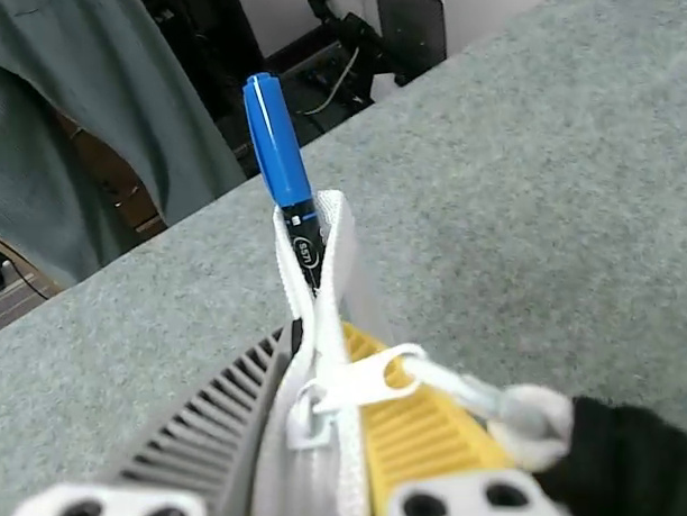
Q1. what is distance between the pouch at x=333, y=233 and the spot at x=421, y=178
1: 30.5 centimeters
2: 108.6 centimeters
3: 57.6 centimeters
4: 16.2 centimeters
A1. 1

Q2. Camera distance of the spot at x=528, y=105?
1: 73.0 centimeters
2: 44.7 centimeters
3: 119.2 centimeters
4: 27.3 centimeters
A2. 2

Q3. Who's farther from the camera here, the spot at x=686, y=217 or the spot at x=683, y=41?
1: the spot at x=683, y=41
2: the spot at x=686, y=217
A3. 1

